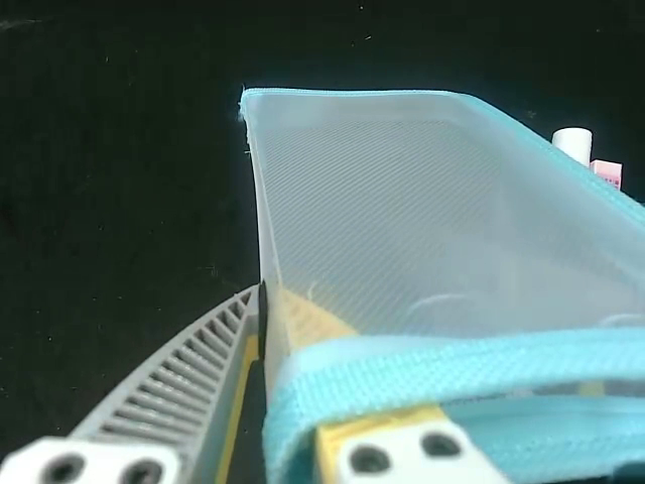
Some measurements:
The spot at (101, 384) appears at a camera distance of 26.4 cm.
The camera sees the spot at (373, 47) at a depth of 30.8 cm.
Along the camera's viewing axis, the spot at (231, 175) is 28.9 cm out.
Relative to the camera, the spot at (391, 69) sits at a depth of 30.4 cm.
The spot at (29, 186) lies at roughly 28.7 cm from the camera.
